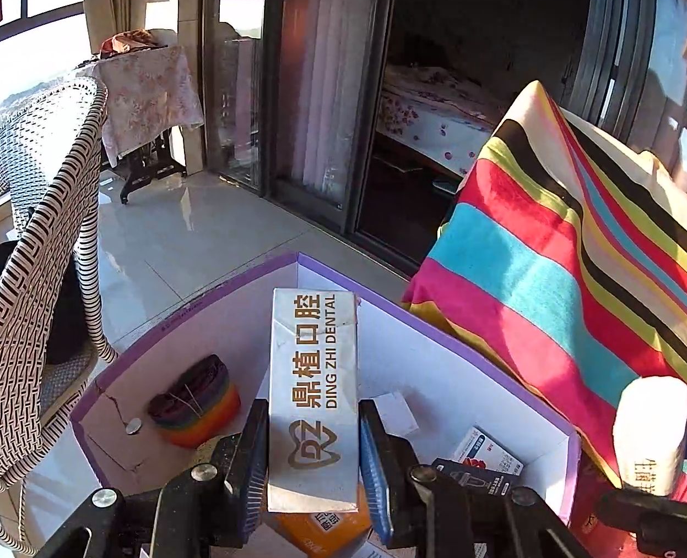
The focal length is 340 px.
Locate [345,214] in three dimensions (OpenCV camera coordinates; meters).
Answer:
(0.010, -0.241, 1.263)

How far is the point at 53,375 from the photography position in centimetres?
29.1

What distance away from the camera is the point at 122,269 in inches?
41.56

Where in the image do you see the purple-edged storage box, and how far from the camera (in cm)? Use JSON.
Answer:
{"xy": [418, 350], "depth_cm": 26.9}

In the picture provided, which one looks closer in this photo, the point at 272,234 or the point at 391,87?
the point at 272,234

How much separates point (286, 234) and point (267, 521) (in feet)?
3.81

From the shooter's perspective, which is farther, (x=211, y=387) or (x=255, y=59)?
(x=255, y=59)

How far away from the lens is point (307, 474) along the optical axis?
0.10 meters

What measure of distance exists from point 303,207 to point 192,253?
49.1cm

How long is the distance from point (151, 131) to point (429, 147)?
1331mm

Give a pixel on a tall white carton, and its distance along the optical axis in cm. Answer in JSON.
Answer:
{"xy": [314, 396], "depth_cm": 10.8}

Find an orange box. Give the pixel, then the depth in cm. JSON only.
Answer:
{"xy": [325, 531], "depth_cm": 19.1}

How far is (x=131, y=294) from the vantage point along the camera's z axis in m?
0.97

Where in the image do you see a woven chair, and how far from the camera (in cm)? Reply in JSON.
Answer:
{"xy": [25, 280], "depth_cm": 15.2}

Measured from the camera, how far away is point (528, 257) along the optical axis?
24.2cm

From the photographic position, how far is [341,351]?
0.380 feet

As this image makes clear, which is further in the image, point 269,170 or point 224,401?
point 269,170

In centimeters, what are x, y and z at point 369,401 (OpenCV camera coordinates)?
(1.0, 4.3, 11.5)

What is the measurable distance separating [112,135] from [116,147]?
61 millimetres

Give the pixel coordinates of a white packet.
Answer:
(650,435)

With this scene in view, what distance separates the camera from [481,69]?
289.9 centimetres

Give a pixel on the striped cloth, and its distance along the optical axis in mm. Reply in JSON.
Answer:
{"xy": [593, 280], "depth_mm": 296}

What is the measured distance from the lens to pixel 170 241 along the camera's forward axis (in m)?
1.19
